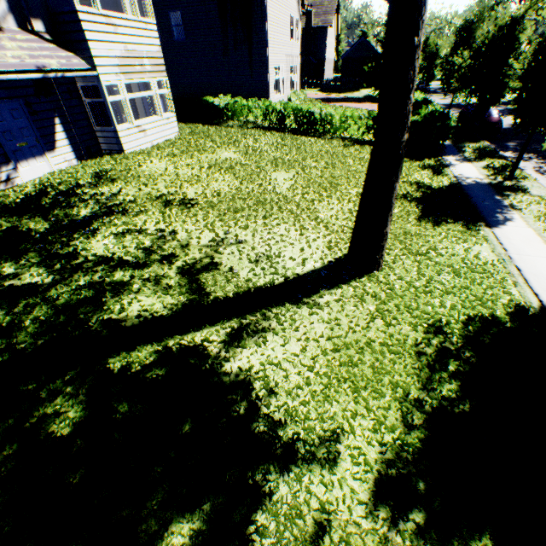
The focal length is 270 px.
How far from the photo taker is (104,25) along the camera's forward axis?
9.72 metres

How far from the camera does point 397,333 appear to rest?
198 inches

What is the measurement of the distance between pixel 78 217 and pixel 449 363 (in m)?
9.10

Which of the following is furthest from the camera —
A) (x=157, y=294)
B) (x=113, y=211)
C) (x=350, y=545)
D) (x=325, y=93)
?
(x=325, y=93)

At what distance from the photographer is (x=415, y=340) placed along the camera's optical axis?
4.89 meters

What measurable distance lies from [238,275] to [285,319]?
1.51 meters

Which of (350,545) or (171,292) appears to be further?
(171,292)

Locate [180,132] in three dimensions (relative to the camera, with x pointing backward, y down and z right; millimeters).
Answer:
(-14961, -7691, -5073)

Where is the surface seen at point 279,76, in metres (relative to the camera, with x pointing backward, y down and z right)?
(-21.52, -15.50, 0.50)

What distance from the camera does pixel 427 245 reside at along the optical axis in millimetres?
7621

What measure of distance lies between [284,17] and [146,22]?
14.1 m

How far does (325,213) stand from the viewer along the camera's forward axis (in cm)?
866

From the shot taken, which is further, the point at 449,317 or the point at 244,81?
the point at 244,81

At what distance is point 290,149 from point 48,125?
9.74m

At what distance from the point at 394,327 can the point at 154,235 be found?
5801 millimetres

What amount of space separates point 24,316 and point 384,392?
5.84m

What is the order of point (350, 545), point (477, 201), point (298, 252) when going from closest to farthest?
point (350, 545) < point (298, 252) < point (477, 201)

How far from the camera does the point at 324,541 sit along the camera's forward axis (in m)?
2.75

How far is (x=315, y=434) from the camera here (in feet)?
11.6

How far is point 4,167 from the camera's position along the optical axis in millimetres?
8508

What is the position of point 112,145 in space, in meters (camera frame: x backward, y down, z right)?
(-11.37, -5.31, -6.70)

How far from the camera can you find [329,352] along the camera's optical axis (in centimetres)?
460

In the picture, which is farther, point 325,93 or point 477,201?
point 325,93
